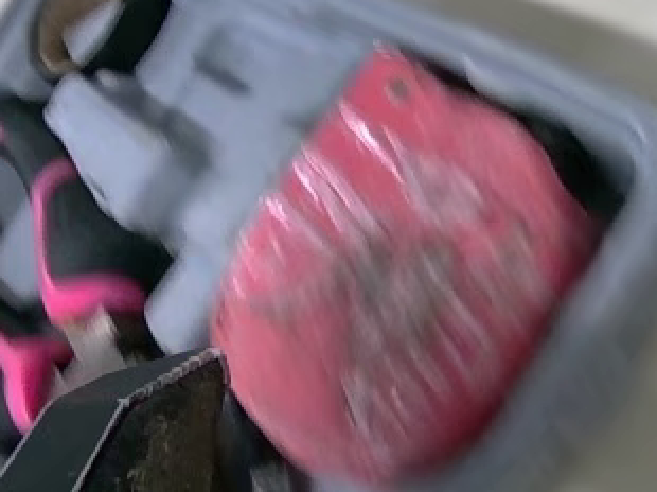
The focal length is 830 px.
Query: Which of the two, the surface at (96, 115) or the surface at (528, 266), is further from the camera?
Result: the surface at (96, 115)
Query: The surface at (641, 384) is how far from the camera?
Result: 104 millimetres
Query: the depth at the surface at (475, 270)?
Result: 106 millimetres
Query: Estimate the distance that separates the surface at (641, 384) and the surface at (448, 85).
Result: 51 millimetres
